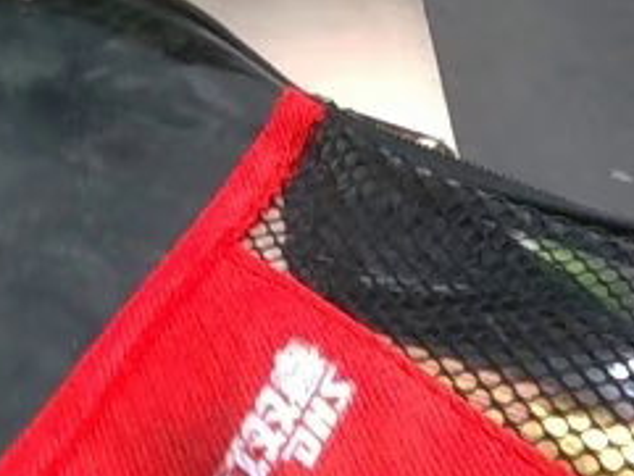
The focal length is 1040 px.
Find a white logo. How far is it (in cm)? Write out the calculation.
Location: (301, 403)
Edges: (241, 427), (313, 465)
Size in pixels = √((313 - 241)² + (465 - 427)²) = 81 px
Physical size ≈ 1.4 cm
Distance = focal length × physical size / size in pixels = 1040 × 1.4 / 81 = 18.0 cm
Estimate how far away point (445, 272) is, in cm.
20.6
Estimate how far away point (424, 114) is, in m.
0.273
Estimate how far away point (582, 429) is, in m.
0.182
